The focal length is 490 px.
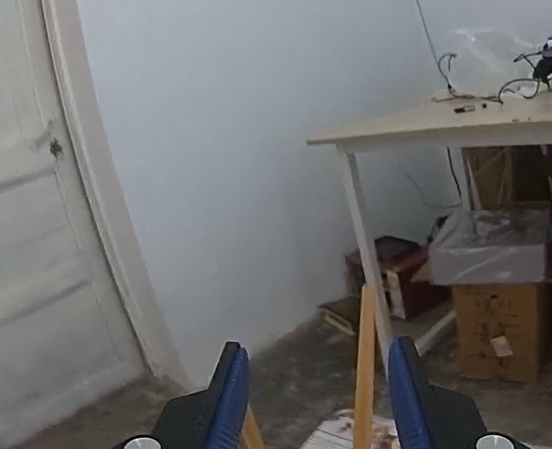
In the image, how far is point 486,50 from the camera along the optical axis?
1.180 m

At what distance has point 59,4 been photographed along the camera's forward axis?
52.89 inches

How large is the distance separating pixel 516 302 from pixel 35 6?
1.719 m

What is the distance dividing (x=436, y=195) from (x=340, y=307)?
2.843ft

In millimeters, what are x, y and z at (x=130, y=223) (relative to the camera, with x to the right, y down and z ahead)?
(-436, -4, 1434)

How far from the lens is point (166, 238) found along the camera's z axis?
1.499 meters

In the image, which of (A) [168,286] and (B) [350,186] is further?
(A) [168,286]

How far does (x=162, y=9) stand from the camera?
143.2 centimetres

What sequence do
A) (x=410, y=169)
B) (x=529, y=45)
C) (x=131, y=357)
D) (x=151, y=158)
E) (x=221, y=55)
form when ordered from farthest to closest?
(x=410, y=169), (x=131, y=357), (x=221, y=55), (x=151, y=158), (x=529, y=45)

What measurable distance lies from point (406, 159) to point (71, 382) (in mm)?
1688

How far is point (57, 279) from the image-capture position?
1536 millimetres

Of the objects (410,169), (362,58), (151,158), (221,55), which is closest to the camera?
(151,158)

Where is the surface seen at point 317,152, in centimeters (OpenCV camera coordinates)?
(15.5, -27.4, 185.6)

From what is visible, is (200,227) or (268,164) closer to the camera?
(200,227)

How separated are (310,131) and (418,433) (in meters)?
1.798

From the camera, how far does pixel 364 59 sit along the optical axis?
2.000 metres

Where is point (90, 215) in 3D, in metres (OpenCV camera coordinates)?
(-0.635, -0.032, 1.603)

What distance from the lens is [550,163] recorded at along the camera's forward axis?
1726 millimetres

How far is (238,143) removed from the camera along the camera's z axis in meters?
1.641

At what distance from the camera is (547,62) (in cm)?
111.7

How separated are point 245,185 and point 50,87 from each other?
0.751 metres

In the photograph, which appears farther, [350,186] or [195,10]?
[195,10]

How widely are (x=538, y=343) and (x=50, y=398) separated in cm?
154.5
